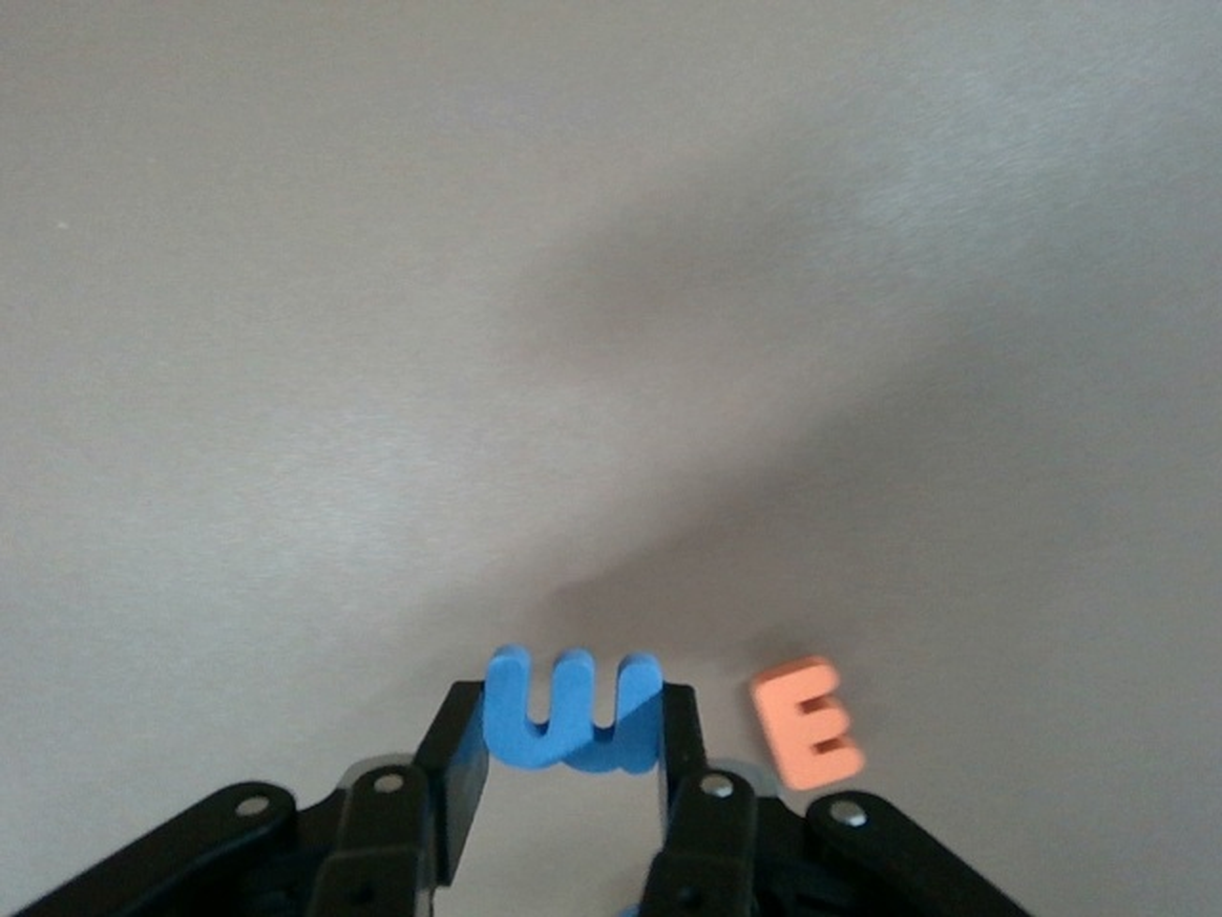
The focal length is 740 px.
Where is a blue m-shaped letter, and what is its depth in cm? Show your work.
Pixel: (524, 744)
Edges: (569, 765), (576, 651)
Apparent size = √((576 − 569)² + (765 − 651)²) = 114 px
Real size ≈ 2.2 cm
Distance from the camera = focal length × real size / apparent size = 740 × 2.2 / 114 = 14.3 cm
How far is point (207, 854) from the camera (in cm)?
9.7
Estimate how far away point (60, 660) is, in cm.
19.7
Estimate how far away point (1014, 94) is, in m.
0.18
